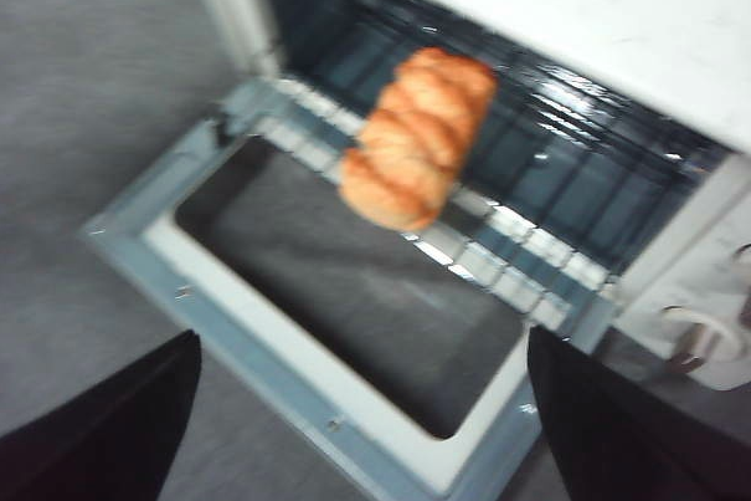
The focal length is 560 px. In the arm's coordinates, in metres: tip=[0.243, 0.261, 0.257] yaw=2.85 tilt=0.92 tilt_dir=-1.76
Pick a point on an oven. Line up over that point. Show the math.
Oven: pixel (595, 214)
Where the gripper would land: (408, 465)
Error right in the picture ≈ 0.126 m
Error up in the picture ≈ 0.152 m
Picture right, in the arm's axes = (cos(yaw), sin(yaw)) = (cos(2.85), sin(2.85)) = (-0.958, 0.287)
Picture up, in the arm's axes = (-sin(yaw), cos(yaw)) = (-0.287, -0.958)
Move = error right × picture right + error up × picture up = 0.126 × (-0.958, 0.287) + 0.152 × (-0.287, -0.958) = (-0.164, -0.109) m
New position = tip + move = (0.243, 0.261) + (-0.164, -0.109) = (0.079, 0.152) m
Distance to move = √((-0.164)² + (-0.109)²) = 0.197 m
Lined up before moving (within 0.02 m)? 0.197 ≥ 0.02, so no
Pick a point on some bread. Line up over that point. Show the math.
Bread: pixel (416, 138)
Where the gripper would land: (408, 465)
Error right in the picture ≈ 0.013 m
Error up in the picture ≈ 0.138 m
Picture right, in the arm's axes = (cos(yaw), sin(yaw)) = (cos(2.85), sin(2.85)) = (-0.958, 0.287)
Picture up, in the arm's axes = (-sin(yaw), cos(yaw)) = (-0.287, -0.958)
Move = error right × picture right + error up × picture up = 0.013 × (-0.958, 0.287) + 0.138 × (-0.287, -0.958) = (-0.052, -0.128) m
New position = tip + move = (0.243, 0.261) + (-0.052, -0.128) = (0.191, 0.133) m
Distance to move = √((-0.052)² + (-0.128)²) = 0.138 m
Lined up before moving (within 0.02 m)? 0.138 ≥ 0.02, so no
